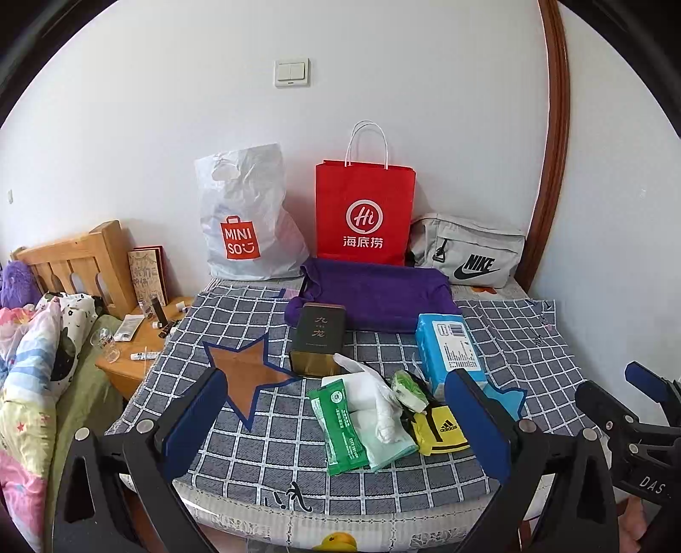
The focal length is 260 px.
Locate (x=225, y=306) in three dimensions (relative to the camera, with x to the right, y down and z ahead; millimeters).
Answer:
(-244, 24, 542)

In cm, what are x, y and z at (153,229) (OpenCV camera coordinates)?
(-62.7, -22.6, 72.1)

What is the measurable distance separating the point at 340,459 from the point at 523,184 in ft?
2.915

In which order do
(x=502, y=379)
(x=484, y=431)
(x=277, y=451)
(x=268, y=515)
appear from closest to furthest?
(x=484, y=431) → (x=268, y=515) → (x=277, y=451) → (x=502, y=379)

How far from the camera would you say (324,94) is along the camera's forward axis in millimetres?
519

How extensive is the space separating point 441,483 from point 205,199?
2.231 feet

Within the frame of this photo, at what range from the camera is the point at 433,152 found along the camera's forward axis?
23.66 inches

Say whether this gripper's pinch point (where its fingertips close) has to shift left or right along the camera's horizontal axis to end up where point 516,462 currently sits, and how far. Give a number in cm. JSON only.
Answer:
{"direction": "right", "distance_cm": 5.4}

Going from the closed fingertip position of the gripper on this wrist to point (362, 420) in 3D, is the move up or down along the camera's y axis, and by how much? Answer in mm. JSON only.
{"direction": "down", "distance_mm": 132}

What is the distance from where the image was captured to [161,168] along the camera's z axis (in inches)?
23.87

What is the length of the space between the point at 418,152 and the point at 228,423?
29.13 inches

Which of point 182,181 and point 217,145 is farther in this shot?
point 182,181

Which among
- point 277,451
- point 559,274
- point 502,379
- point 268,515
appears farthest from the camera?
point 559,274

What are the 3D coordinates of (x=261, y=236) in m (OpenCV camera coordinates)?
(-0.160, -0.125, 0.533)

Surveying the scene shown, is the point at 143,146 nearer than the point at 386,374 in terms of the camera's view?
No

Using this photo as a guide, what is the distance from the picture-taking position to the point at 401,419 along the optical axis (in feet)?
1.049

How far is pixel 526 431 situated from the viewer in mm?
61

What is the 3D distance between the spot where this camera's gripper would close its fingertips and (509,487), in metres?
0.100

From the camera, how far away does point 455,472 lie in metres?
0.270

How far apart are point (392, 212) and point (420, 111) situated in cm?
30.6

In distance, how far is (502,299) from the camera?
2.035 feet

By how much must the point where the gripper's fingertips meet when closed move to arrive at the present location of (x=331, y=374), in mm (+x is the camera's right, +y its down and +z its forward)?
(-7, 91, 275)

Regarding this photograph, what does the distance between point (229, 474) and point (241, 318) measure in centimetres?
32.3

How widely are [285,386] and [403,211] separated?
0.459m

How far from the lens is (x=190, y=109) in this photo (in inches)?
20.31

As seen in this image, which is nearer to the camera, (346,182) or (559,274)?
(346,182)

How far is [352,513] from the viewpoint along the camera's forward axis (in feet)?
0.760
